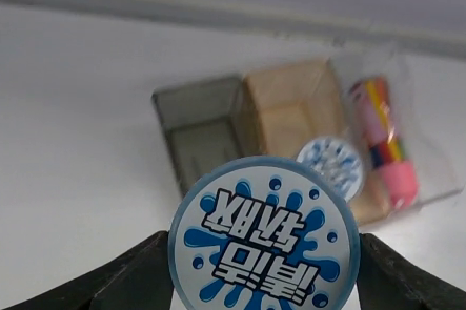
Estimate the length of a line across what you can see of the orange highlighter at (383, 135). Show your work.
Actual size ~ 13.2 cm
Edge pixels: (365, 79), (406, 206)
Size in pixels = sqrt((406 - 365)**2 + (206 - 79)**2) = 133 px
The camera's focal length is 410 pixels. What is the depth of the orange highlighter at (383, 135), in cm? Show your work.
Distance = focal length * actual size / size in pixels = 410 * 13.2 / 133 = 40.7 cm
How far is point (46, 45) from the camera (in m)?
0.40
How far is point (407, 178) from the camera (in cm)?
38.8
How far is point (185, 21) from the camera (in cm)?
44.8
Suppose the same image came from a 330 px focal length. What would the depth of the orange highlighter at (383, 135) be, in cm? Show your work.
Distance = focal length * actual size / size in pixels = 330 * 13.2 / 133 = 32.8 cm
